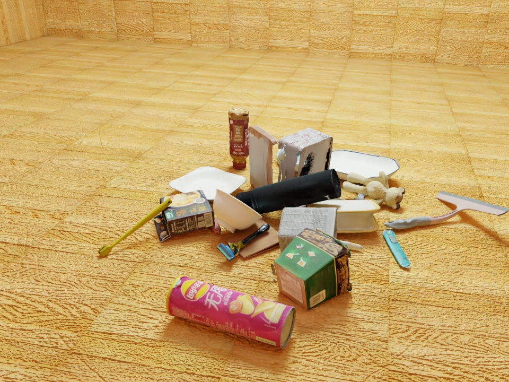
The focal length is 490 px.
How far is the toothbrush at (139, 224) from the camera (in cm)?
104.7
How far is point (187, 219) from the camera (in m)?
1.08
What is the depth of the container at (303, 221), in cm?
101.5
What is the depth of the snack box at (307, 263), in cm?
90.2
